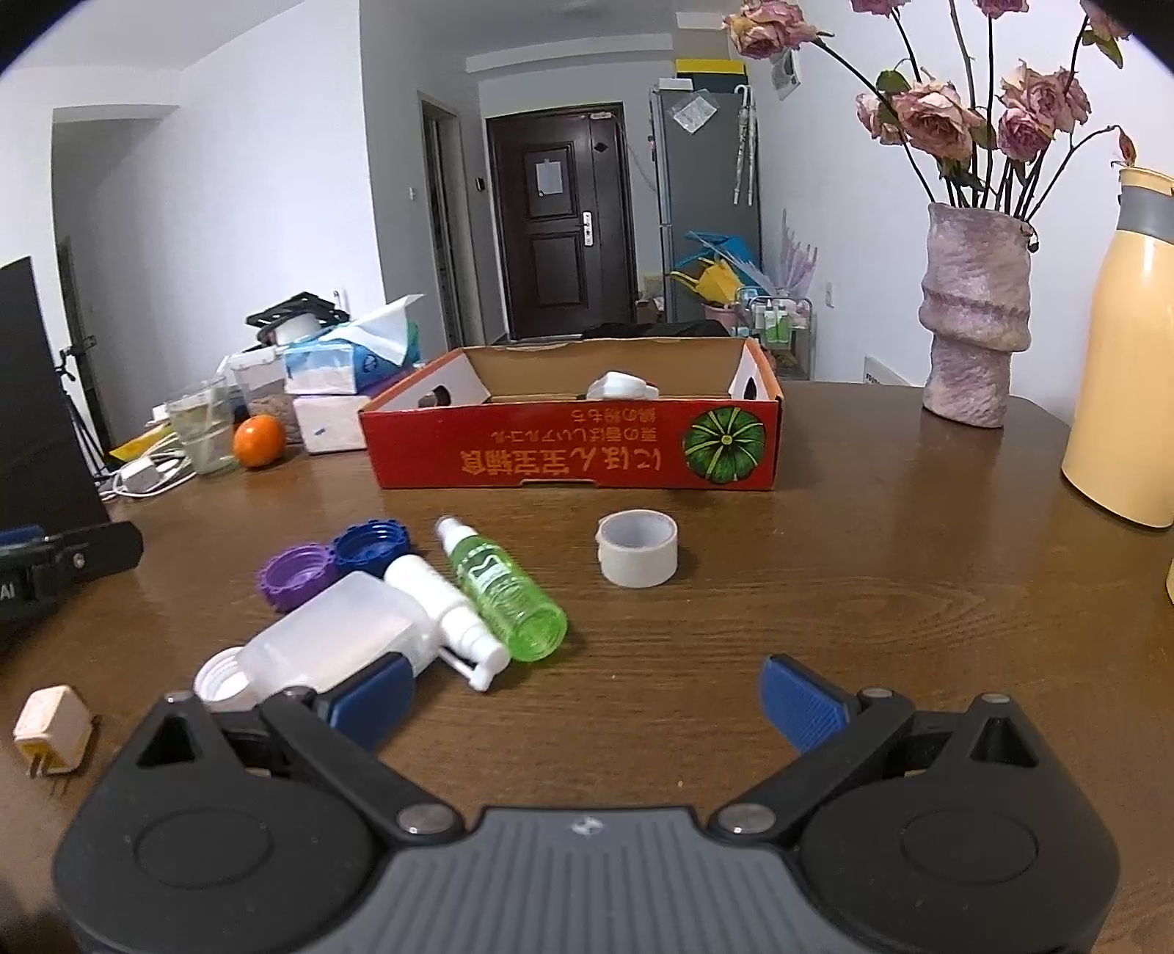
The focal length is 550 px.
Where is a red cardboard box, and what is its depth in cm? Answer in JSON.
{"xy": [580, 456], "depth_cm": 39.9}
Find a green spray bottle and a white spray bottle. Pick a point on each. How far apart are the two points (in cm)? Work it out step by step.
Green spray bottle: at (503, 591), depth ≈ 26.2 cm
White spray bottle: at (448, 613), depth ≈ 25.9 cm
Offset across the image ≈ 2.9 cm
Depth offset = 26.2 - 25.9 = 0.3 cm
Distance = sqrt(offset across the image^2 + depth offset^2) = sqrt(2.9^2 + 0.3^2) = 2.9 cm
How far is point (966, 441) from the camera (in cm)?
45.5
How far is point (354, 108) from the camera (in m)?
1.974
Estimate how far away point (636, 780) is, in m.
0.197
